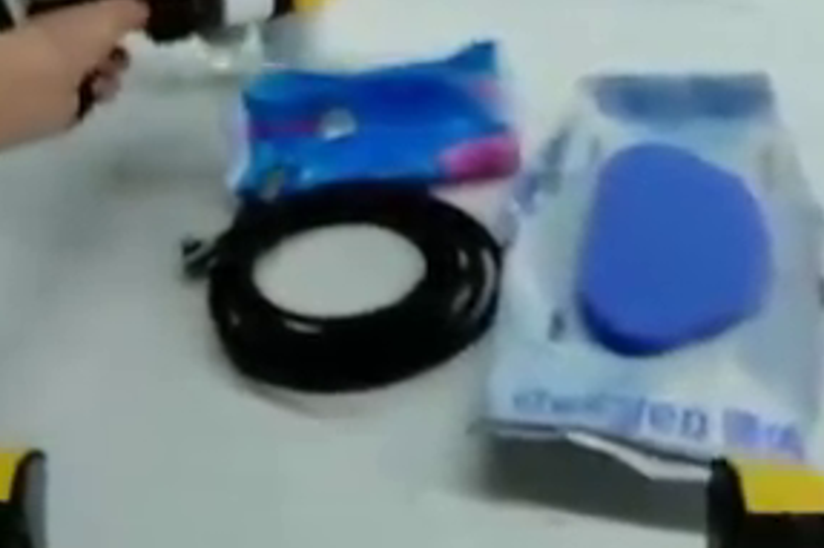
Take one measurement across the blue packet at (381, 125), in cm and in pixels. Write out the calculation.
Actual size ~ 13.0 cm
Edges: (242, 146), (506, 107)
Size in pixels = sqrt((506 - 242)**2 + (146 - 107)**2) = 267 px
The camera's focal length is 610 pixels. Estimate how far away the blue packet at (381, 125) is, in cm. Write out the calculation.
Depth = focal length * actual size / size in pixels = 610 * 13.0 / 267 = 29.7 cm
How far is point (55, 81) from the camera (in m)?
0.240
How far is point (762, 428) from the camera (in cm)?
13.6
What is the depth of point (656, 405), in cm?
14.7
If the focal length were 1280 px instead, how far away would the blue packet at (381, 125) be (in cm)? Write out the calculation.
Depth = focal length * actual size / size in pixels = 1280 * 13.0 / 267 = 62.3 cm
